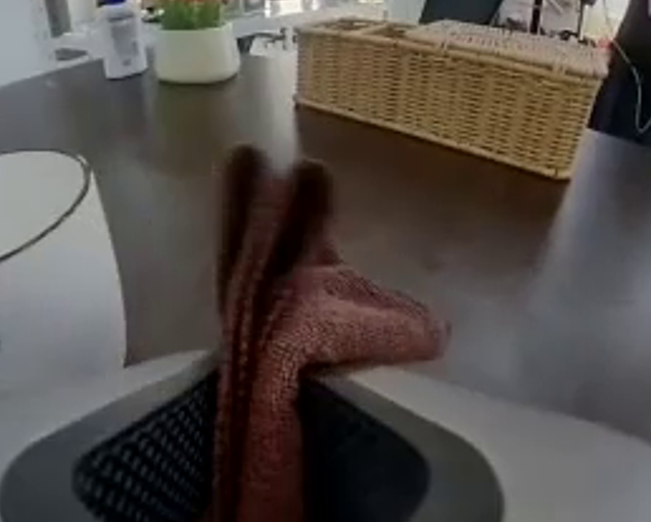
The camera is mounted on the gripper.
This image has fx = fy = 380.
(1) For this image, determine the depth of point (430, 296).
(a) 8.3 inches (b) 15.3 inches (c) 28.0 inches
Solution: (a) 8.3 inches
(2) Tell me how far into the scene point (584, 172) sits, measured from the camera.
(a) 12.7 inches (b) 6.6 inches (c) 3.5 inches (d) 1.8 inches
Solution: (a) 12.7 inches
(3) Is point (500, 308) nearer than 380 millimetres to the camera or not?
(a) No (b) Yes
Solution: (b) Yes
